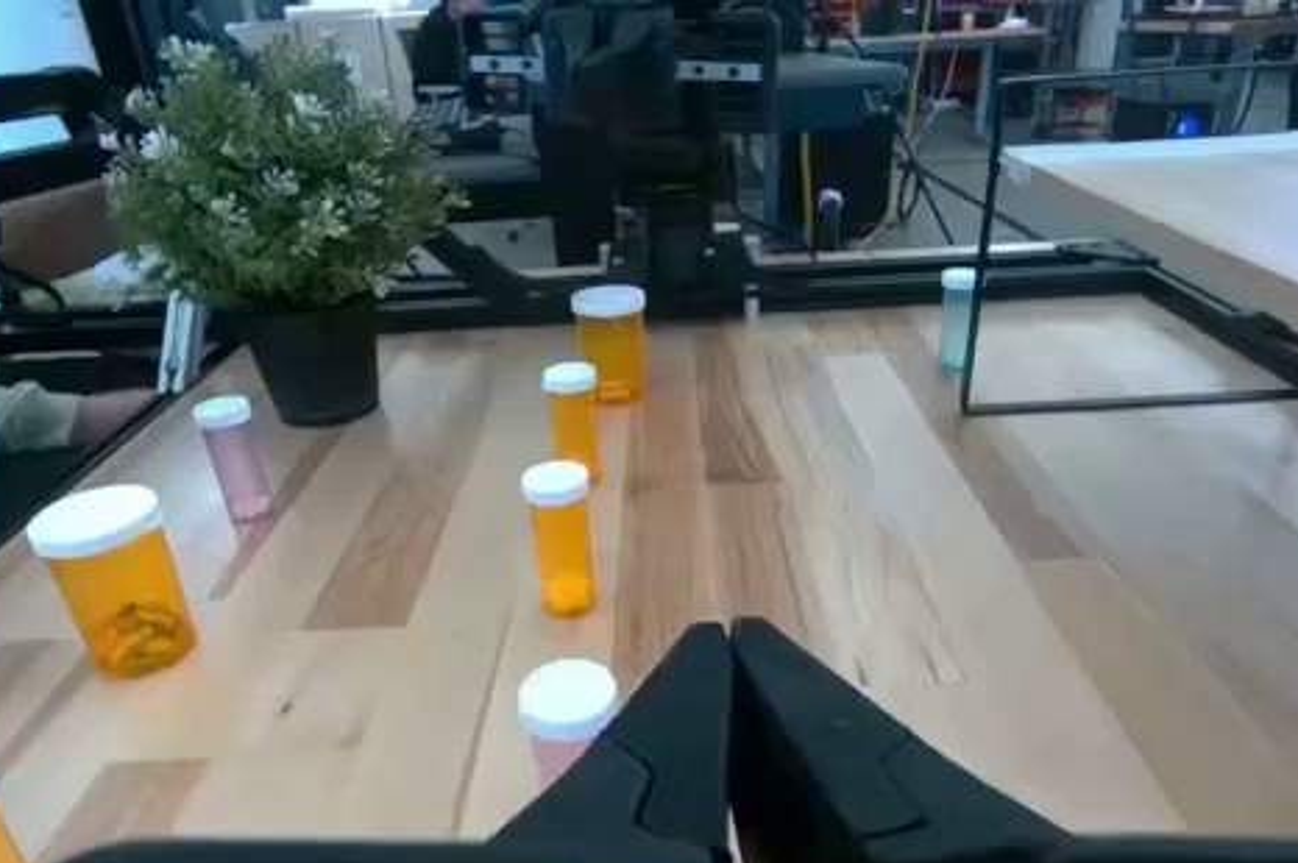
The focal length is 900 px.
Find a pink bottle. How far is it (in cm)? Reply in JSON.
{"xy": [224, 413], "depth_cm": 43.9}
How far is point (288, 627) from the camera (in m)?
0.38
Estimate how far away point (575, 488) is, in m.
0.35
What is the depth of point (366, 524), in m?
0.46
